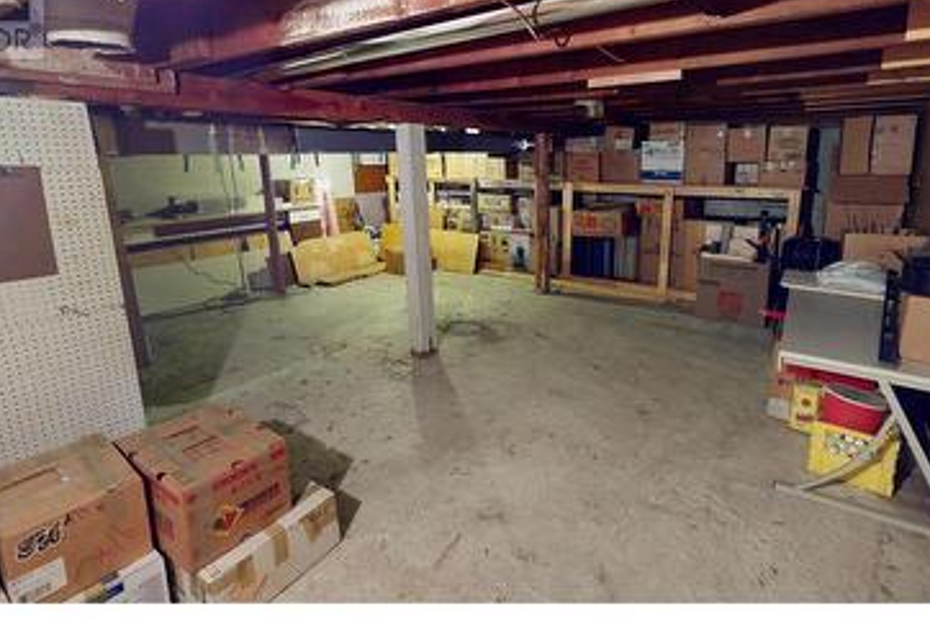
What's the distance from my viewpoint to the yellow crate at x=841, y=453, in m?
1.83m
